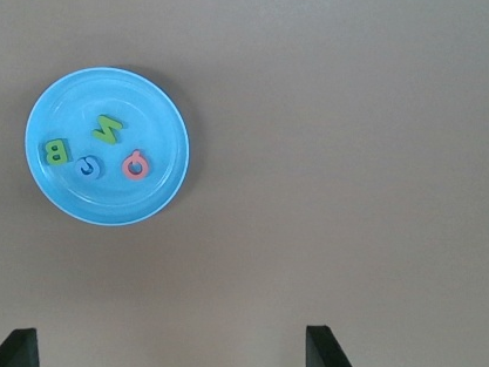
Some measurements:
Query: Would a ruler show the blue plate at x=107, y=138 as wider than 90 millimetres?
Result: Yes.
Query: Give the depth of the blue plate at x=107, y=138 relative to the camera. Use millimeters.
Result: 561 millimetres.
